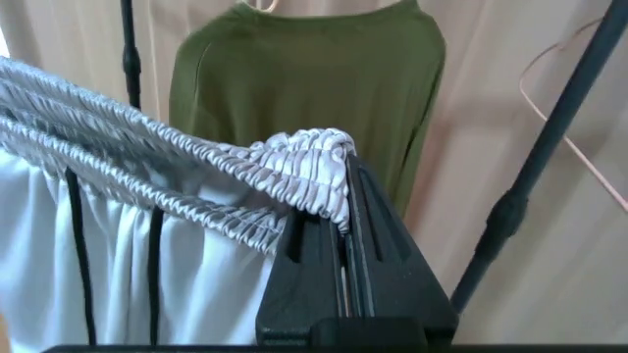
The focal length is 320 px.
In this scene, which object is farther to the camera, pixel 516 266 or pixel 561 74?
pixel 516 266

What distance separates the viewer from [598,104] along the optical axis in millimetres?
500

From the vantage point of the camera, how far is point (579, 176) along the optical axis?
0.558 m

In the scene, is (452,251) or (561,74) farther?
(452,251)

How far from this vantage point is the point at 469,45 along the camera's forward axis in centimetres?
52.5

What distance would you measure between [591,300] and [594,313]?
0.120ft

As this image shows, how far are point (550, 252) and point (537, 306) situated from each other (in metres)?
0.157

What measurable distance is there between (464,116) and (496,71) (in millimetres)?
89

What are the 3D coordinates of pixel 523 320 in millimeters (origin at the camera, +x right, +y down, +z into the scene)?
(488, 330, 744)

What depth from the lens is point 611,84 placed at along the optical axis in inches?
18.97

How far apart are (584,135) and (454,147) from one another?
0.651 feet

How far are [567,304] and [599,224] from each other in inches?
8.41

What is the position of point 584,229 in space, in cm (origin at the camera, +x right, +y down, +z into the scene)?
(50.5, 9.5, 59.6)

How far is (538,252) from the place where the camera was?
0.651m

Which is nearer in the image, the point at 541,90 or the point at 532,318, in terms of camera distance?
the point at 541,90

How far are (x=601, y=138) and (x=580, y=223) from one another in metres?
0.168

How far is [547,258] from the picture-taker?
65.1cm

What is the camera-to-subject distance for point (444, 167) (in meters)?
0.646

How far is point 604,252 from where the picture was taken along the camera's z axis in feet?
1.970

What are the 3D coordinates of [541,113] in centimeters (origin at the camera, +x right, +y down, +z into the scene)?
(38.0, -11.1, 53.3)

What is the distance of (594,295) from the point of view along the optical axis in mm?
650
